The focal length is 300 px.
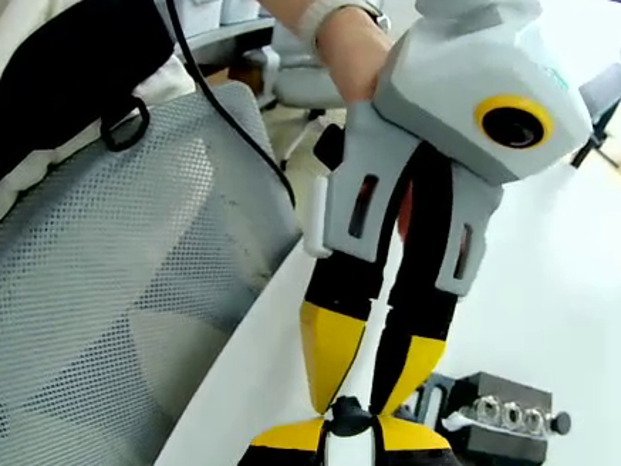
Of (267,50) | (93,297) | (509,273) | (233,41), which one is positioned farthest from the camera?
(233,41)

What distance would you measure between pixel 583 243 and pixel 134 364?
607 mm

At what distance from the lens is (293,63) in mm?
1355

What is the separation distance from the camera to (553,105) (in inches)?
2.64

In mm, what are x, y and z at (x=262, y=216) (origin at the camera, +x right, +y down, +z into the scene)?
(-44, -15, 273)

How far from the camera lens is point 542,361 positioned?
218 mm

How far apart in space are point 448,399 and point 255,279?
0.669 feet

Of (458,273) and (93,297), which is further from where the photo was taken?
(93,297)

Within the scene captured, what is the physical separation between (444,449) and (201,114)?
240 millimetres

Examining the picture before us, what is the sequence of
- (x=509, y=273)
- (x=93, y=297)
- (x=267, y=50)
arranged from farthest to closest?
(x=267, y=50) → (x=509, y=273) → (x=93, y=297)

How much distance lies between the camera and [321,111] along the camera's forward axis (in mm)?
1577

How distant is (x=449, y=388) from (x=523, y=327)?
0.396 feet

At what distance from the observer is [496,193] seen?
12.8 centimetres

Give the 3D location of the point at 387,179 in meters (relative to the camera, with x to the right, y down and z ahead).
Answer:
(0.031, -0.022, 0.119)

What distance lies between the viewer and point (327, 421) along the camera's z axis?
0.095 m

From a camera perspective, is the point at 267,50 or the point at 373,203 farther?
the point at 267,50

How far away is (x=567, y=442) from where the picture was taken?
0.514 feet

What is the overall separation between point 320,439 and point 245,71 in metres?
1.878

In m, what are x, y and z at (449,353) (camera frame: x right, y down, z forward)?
(0.120, 0.102, 0.225)

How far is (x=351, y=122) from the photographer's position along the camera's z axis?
0.385 ft

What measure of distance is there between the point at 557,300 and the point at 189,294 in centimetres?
40.1

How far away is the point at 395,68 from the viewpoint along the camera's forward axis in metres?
0.093

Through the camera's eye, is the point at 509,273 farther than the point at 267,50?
No
